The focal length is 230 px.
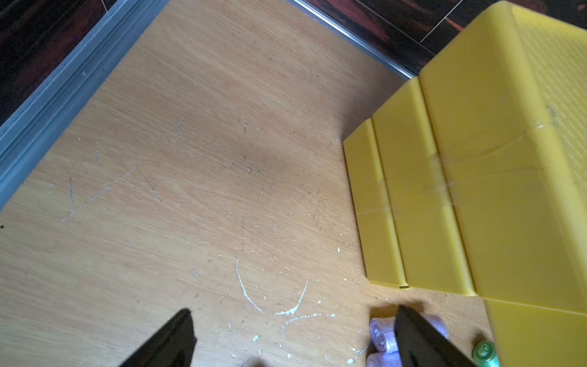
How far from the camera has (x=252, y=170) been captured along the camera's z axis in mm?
316

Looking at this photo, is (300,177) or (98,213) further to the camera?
(300,177)

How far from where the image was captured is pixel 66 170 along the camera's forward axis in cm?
24.9

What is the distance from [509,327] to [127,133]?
16.43 inches

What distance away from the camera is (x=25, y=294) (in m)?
0.211

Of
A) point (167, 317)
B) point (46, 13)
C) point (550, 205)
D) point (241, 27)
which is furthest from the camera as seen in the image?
point (241, 27)

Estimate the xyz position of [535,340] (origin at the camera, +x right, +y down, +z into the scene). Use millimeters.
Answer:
(170, 103, 156)

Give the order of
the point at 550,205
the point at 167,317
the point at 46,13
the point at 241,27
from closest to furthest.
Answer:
the point at 550,205 → the point at 167,317 → the point at 46,13 → the point at 241,27

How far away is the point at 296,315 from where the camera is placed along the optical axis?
282 millimetres

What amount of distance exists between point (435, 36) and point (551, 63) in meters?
0.318

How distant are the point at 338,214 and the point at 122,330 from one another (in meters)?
0.286

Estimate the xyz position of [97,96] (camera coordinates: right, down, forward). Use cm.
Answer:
(-24.3, -10.1, 28.1)

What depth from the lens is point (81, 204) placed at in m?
0.244

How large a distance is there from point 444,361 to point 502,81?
0.190 meters

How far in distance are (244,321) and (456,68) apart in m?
0.321

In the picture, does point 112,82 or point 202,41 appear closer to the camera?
point 112,82

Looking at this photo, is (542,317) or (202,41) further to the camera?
(202,41)

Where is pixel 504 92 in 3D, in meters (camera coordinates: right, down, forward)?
(0.151, -0.061, 0.165)

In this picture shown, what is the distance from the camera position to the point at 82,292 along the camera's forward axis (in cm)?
22.3

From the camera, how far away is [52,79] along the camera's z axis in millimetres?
287

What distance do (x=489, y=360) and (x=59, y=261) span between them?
0.562 m

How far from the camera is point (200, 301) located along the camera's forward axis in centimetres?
25.3

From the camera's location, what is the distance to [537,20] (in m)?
0.192
